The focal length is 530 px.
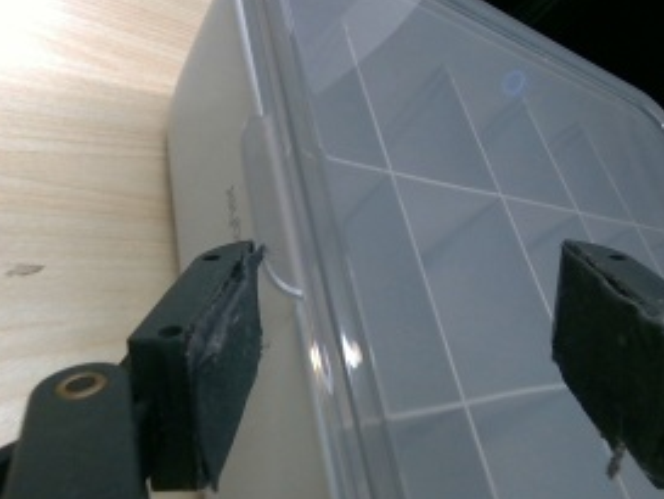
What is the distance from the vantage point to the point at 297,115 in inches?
4.27

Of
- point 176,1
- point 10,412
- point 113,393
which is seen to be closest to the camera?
point 113,393

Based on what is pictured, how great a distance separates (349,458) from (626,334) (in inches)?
1.73

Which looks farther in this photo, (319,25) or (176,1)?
(176,1)

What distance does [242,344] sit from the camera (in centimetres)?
8.5

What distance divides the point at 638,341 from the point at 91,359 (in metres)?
0.143

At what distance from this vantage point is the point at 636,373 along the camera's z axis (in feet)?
0.228

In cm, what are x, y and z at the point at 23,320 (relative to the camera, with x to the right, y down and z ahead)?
(-8.6, 2.0, 15.3)

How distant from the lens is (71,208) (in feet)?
0.578

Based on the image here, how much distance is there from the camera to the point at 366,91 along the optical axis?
209mm

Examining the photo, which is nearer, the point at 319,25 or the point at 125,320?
the point at 125,320

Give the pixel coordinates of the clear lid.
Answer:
(482, 249)

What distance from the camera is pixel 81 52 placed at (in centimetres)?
20.8

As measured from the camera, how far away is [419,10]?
8.56 inches

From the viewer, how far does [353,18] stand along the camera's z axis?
0.669ft

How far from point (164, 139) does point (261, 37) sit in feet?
0.328

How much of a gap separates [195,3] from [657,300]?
9.92 inches

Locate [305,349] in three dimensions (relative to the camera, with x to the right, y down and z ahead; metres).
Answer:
(-0.004, 0.016, 0.087)
